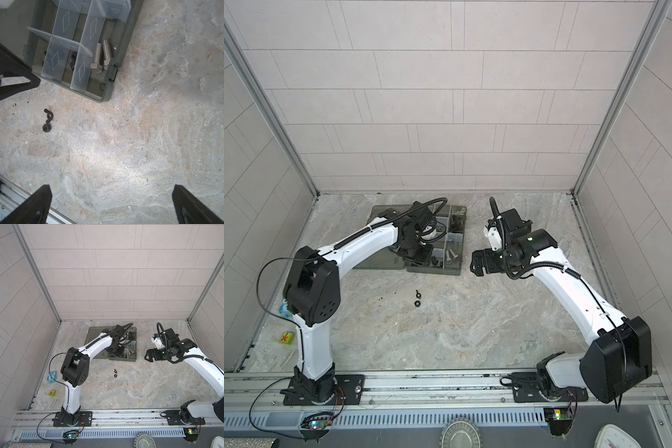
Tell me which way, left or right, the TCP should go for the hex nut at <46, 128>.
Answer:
left
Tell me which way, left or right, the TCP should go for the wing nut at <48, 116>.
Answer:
left
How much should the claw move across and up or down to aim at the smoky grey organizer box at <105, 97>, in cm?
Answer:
1 to the left and 2 up
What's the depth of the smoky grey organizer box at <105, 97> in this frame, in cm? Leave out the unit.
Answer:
22
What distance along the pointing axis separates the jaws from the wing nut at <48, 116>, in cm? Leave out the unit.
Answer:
23
